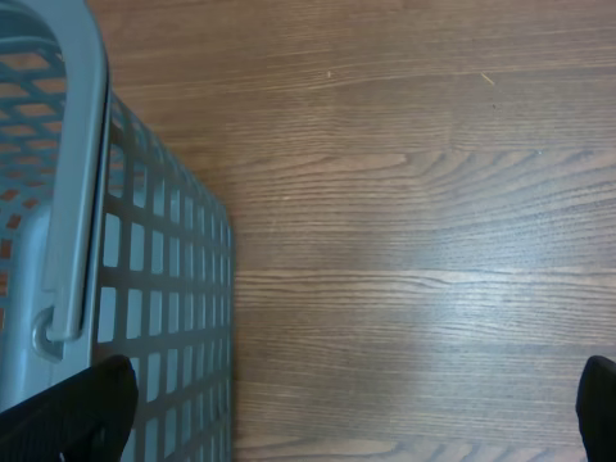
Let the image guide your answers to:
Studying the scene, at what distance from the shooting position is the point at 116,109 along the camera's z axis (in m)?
0.233

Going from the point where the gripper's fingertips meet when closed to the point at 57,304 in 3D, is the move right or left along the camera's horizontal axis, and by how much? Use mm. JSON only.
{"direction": "left", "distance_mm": 101}

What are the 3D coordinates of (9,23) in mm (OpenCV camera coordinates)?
(-144, -101, 218)

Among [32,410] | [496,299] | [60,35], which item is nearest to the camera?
[32,410]

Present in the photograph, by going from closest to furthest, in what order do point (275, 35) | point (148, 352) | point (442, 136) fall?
point (148, 352) → point (442, 136) → point (275, 35)

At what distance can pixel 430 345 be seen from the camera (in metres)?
0.396

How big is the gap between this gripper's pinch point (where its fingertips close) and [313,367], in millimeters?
340

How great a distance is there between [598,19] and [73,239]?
0.525 meters

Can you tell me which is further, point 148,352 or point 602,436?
point 148,352

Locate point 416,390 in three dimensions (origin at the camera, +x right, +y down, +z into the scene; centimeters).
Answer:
(10.5, 15.4, 39.2)

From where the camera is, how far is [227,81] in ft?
1.638

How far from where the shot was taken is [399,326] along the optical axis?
406mm

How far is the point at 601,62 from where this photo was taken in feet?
1.333

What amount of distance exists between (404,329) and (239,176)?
0.243 m

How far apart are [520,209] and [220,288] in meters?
0.302

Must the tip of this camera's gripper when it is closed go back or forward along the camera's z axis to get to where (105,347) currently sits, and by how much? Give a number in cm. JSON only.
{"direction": "forward", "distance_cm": 11.2}

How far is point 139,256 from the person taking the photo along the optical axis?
0.242 metres

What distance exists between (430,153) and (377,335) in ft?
0.644

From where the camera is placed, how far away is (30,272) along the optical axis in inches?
18.67

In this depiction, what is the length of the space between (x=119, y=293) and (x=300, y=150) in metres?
0.284

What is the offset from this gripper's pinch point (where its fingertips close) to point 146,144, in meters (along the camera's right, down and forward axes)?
(-0.106, -0.087, 0.169)

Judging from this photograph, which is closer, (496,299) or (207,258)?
(207,258)

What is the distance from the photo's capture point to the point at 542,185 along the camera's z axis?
0.398 meters

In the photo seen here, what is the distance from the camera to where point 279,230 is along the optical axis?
1.484ft

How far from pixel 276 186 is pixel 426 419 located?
11.06 inches

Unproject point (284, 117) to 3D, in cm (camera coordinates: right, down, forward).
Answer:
(-2.6, -12.8, 47.5)

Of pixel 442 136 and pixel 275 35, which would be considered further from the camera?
pixel 275 35
